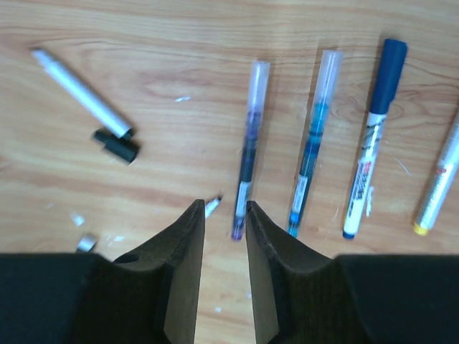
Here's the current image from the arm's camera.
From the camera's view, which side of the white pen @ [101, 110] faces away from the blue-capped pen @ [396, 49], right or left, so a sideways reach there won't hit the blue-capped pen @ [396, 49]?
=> left
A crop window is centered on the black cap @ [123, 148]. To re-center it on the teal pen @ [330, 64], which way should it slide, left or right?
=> right
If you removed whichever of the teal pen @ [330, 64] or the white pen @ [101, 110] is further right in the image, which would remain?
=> the white pen
